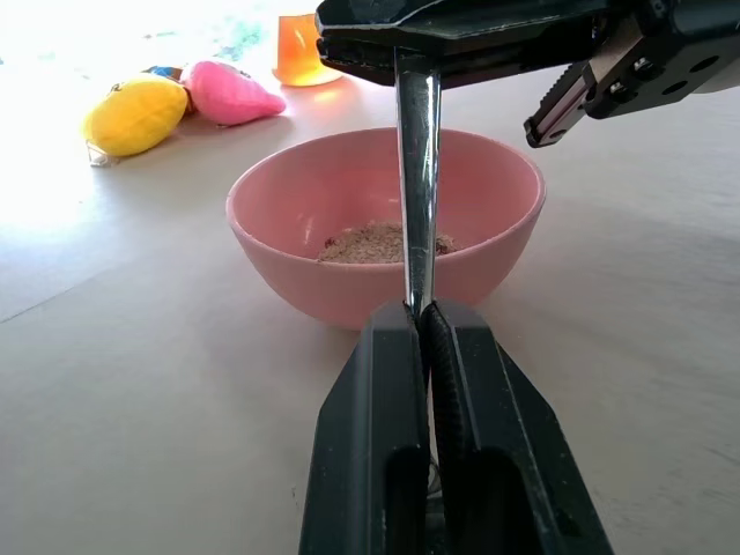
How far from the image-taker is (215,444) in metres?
0.171

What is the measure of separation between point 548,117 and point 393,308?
0.107m

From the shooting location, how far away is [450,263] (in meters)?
0.149

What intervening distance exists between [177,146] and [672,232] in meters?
0.411

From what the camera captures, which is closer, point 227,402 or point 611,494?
point 611,494

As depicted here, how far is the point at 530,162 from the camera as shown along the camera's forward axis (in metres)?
0.196

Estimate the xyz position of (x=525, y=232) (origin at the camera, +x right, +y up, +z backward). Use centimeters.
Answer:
(5.5, 1.7, -16.7)

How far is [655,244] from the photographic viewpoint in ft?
0.787

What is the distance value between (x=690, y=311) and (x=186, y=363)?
22.9cm

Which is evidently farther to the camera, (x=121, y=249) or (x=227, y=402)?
(x=121, y=249)

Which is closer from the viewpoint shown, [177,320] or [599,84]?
[599,84]

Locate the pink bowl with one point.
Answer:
[278,248]

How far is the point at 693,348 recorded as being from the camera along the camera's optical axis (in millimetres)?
183

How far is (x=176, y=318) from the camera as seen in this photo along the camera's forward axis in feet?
0.760

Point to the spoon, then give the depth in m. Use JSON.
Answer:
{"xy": [416, 172], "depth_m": 0.106}

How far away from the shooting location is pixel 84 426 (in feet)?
0.597

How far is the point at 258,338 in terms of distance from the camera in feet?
0.704

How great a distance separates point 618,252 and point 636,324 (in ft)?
0.177

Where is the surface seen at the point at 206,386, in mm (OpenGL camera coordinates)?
(-74, -47, -194)
